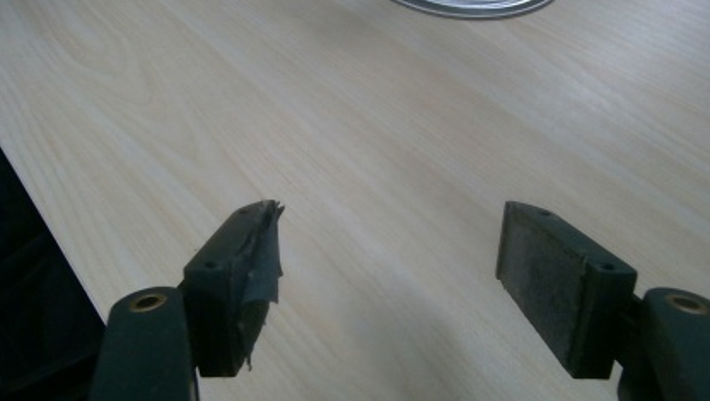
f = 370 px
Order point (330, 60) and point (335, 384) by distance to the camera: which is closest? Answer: point (335, 384)
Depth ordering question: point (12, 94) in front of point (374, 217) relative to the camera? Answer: no
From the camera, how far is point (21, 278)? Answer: about 17.7 cm
